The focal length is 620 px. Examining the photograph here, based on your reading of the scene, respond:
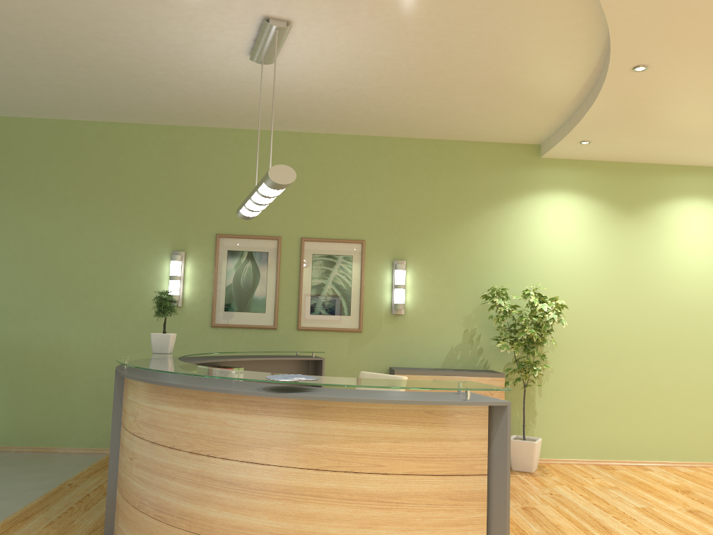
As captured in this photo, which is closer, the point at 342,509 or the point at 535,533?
the point at 342,509

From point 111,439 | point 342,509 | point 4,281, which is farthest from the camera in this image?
point 4,281

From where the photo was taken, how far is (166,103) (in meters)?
6.04

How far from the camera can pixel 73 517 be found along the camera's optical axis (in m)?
4.33

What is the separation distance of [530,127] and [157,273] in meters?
4.20

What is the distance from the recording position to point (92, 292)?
6.51 metres

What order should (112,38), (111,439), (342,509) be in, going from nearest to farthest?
1. (342,509)
2. (111,439)
3. (112,38)

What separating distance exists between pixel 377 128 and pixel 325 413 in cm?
427

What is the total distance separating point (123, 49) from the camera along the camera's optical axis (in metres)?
4.86

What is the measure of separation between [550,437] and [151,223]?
4866 millimetres

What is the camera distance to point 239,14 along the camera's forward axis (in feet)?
13.9

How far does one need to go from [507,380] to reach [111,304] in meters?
4.30

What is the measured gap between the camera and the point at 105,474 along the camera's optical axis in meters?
5.52

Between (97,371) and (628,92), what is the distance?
5.68 metres

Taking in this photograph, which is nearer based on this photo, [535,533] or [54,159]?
[535,533]

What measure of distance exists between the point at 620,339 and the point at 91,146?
6126 millimetres

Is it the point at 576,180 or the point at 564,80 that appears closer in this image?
the point at 564,80

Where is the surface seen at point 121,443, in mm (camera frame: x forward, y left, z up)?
(3877, 1476, -1104)

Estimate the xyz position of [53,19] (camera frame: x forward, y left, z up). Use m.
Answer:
(4.40, 2.16, 1.77)

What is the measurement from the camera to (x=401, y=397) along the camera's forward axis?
2938 millimetres

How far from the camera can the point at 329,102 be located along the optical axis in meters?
5.86

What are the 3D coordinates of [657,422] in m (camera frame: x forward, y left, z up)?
(6.75, -3.29, -1.69)

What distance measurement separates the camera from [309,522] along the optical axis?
9.46ft
